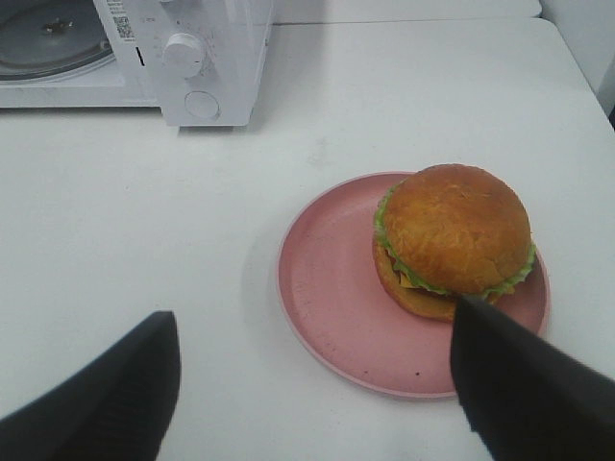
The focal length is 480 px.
Ignoring left-right and up-down, how far ahead of the fingers along the gripper's pointing direction is the round pink plate at (328, 289)? Report lengths in cm.
Answer:
25.6 cm
I need to line up with the round pink plate at (328, 289). How far sideways? Report lengths in cm.
Answer:
right: 2.3 cm
